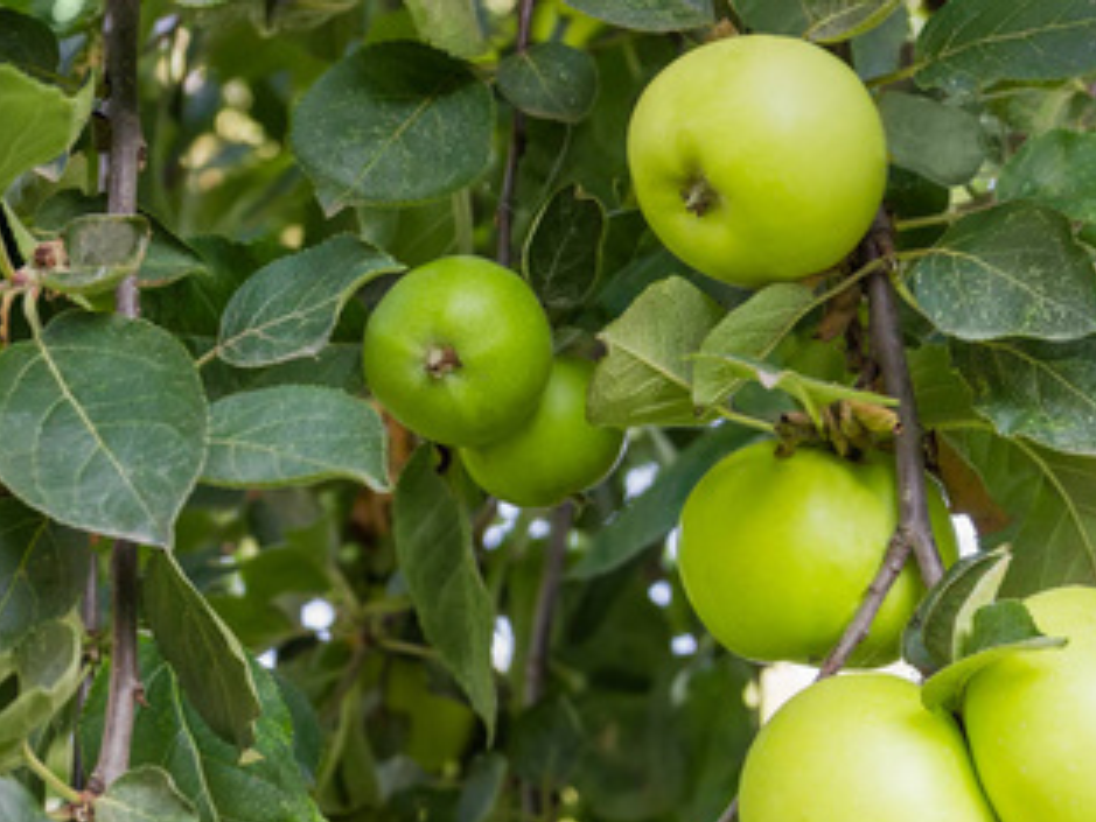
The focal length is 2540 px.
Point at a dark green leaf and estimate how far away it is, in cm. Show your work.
Position in the image: (446, 578)
Edges: (411, 456), (488, 729)
Apparent size = √((488 − 411)² + (729 − 456)²) = 284 px
Actual size ≈ 8.7 cm
Distance from the camera = focal length × actual size ÷ apparent size = 2540 × 8.7 ÷ 284 = 77.8 cm
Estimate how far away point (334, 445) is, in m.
0.586
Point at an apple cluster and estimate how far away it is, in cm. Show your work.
Position in the image: (488, 383)
Edges: (397, 285), (586, 487)
Apparent size = √((586 − 397)² + (487 − 285)²) = 277 px
Actual size ≈ 7.5 cm
Distance from the camera = focal length × actual size ÷ apparent size = 2540 × 7.5 ÷ 277 = 68.8 cm
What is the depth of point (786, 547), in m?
0.632
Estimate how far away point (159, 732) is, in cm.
65.4
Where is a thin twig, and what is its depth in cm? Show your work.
Position in the image: (905, 404)
Edges: (877, 215), (929, 585)
Apparent size = √((929 − 877)² + (585 − 215)²) = 374 px
Actual size ≈ 9.2 cm
Distance from the camera = focal length × actual size ÷ apparent size = 2540 × 9.2 ÷ 374 = 62.5 cm
